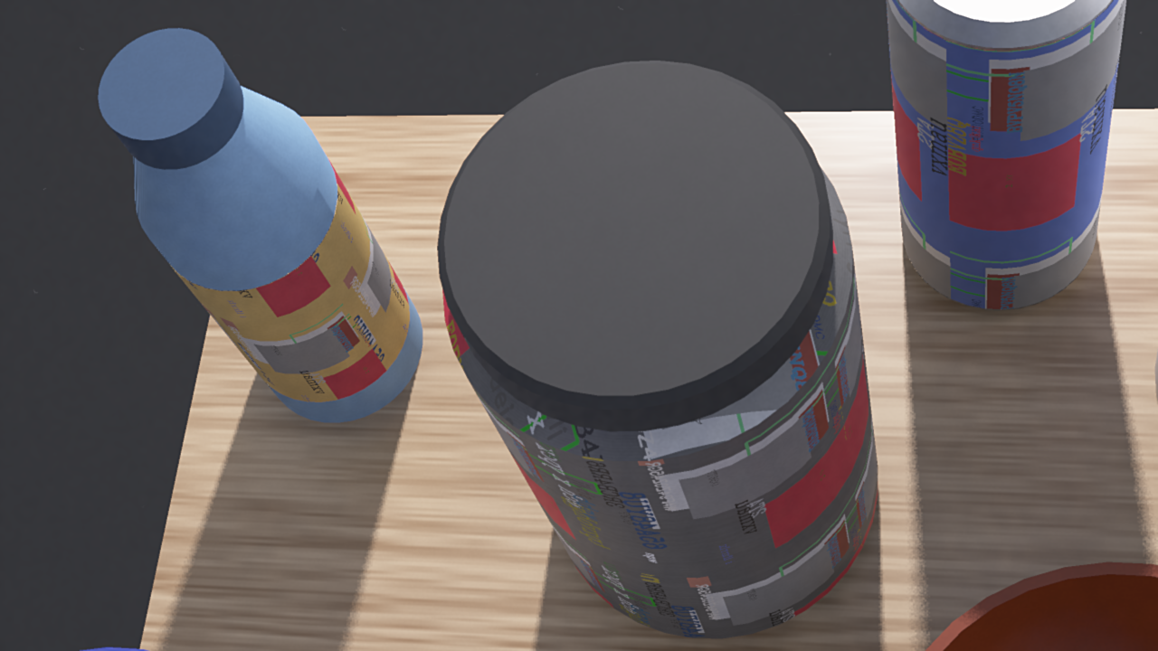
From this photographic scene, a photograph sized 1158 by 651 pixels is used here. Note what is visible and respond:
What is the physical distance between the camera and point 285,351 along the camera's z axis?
19.40 inches

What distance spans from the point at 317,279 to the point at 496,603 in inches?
4.01

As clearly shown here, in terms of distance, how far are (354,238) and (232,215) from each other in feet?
0.154

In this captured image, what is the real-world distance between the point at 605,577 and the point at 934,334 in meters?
0.121

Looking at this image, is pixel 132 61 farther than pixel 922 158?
No

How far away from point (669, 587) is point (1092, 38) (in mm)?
159

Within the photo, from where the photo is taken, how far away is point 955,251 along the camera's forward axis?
19.13 inches

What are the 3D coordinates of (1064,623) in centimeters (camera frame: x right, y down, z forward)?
(11.7, 7.2, 45.2)

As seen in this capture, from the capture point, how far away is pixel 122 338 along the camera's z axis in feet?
4.836

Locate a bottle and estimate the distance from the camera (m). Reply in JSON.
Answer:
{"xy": [261, 229], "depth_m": 0.446}

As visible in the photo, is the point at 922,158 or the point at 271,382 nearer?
the point at 922,158

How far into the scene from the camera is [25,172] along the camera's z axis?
1564 millimetres

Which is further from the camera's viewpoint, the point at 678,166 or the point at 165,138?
the point at 165,138

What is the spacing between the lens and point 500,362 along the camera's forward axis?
366 millimetres

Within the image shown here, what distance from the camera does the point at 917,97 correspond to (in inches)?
17.05

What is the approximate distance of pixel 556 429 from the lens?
1.234 feet

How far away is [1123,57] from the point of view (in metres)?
1.419

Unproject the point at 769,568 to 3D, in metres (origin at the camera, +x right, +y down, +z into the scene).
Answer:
(0.045, 0.057, 0.442)
